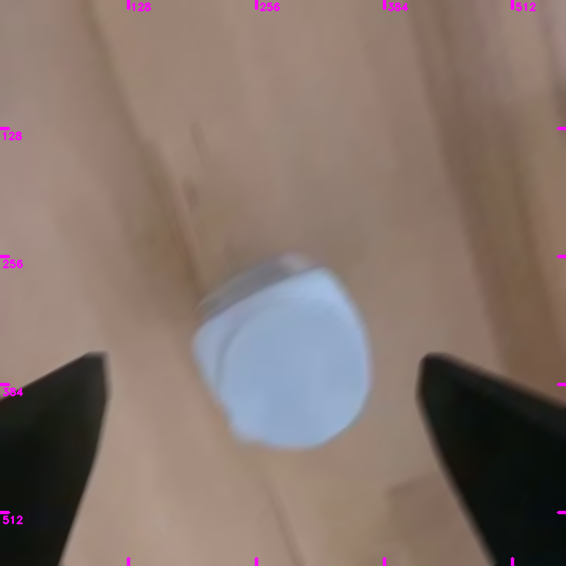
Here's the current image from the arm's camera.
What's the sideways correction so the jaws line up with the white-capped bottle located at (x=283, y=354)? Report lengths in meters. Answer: About 0.005m right.
